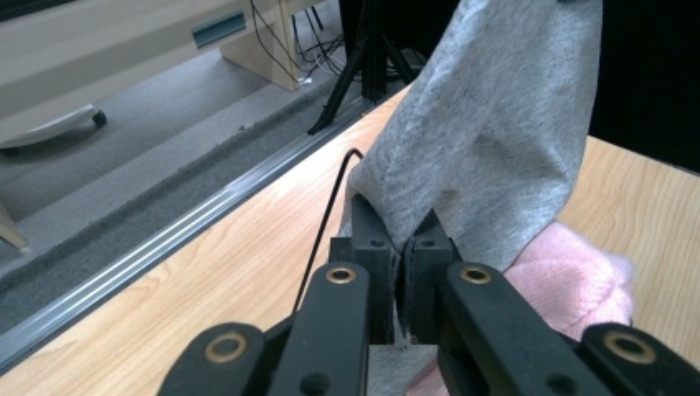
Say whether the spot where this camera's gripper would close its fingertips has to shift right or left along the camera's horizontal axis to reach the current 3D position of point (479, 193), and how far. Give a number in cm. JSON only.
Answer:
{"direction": "right", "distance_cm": 4.8}

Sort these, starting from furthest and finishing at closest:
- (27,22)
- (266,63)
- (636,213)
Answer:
(266,63) > (27,22) > (636,213)

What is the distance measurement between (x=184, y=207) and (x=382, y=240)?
1255 mm

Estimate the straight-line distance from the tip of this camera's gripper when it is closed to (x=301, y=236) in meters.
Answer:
0.286

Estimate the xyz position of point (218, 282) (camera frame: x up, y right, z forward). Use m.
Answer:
(-0.085, -0.132, 0.357)

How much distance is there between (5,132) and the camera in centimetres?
96.3

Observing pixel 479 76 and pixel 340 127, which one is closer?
pixel 479 76

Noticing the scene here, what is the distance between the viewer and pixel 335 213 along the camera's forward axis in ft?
1.341

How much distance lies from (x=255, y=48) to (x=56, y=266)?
114.1 centimetres

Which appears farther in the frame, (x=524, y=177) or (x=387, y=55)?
(x=387, y=55)

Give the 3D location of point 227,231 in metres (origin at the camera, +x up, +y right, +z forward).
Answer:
(-0.037, -0.138, 0.399)

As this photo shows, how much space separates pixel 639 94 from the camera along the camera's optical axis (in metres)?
1.042

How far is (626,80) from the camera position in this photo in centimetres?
104.4

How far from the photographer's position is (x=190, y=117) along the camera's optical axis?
153.9 centimetres

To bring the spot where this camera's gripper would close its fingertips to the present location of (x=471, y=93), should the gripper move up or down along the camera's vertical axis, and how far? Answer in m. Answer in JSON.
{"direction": "up", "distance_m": 0.035}

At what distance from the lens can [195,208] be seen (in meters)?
1.196

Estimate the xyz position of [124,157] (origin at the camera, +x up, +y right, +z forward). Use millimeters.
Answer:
(158, -878, 1382)

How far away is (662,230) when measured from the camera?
37.8 centimetres

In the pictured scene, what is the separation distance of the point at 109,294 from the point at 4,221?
460 millimetres

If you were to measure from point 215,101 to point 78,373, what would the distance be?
1486 millimetres

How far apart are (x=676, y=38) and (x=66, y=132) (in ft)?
6.939

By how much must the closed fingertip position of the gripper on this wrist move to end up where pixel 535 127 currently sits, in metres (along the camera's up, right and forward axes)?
(0.037, 0.068, 0.037)

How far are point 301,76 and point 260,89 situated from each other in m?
0.204

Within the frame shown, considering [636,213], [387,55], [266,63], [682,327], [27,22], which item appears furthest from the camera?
[266,63]

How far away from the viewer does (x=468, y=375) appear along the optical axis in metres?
0.066

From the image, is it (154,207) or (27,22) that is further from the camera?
(154,207)

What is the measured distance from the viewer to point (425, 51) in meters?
1.545
